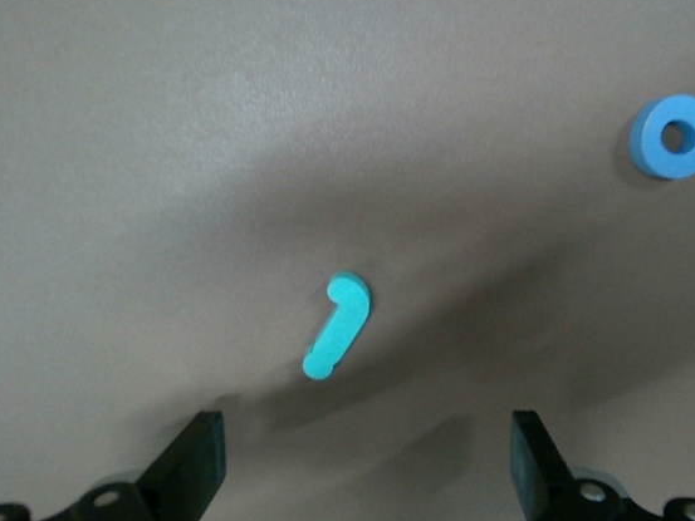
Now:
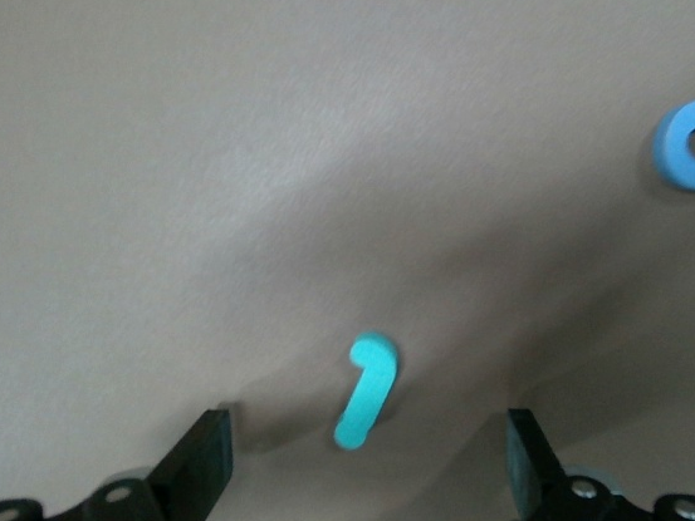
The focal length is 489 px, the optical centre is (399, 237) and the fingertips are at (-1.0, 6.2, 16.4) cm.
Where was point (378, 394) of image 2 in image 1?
[350, 329]
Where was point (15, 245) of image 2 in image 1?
out of view
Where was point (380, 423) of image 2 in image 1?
[350, 358]
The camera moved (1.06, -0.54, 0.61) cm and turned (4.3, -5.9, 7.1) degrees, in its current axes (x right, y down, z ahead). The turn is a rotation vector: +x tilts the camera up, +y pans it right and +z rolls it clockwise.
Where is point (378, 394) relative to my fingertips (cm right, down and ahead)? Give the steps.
Same point in image 1: (350, 329)
Lens distortion: small
With the camera's turn undone = (350, 329) rotated by (-4.3, 5.9, -7.1) degrees = (414, 369)
Shift in x = 414 - 378 = 36 px
Pixels from centre = 414 - 399 = 15 px
Depth = (focal length * move right - pixels from centre * move ahead) / shift = (489 * 1.06 - 15 * 0.61) / 36 = (518.34 - 9.15) / 36 = 509.19 / 36 = 14.1 cm
Right of the camera = (x - centre x) * depth / focal length = (378 - 399) * 14.1 / 489 = -0.6 cm
Down from the camera = (y - centre y) * depth / focal length = (394 - 237) * 14.1 / 489 = 4.5 cm
Offset = (right, down, depth) - fingertips = (-0.6, 4.5, 14.1) - (-1.0, 6.2, 16.4) = (0.4, -1.7, -2.3) cm
Between the fingers? no
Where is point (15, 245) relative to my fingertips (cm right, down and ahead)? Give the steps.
Same point in image 1: out of view, so can't triangulate
Depth: about 14.7 cm
Right of the camera: about -11.7 cm
Down from the camera: about 0.2 cm
Offset = (right, down, depth) - fingertips = (-11.7, 0.2, 14.7) - (-1.0, 6.2, 16.4) = (-10.7, -6.0, -1.7) cm
Between the fingers? no
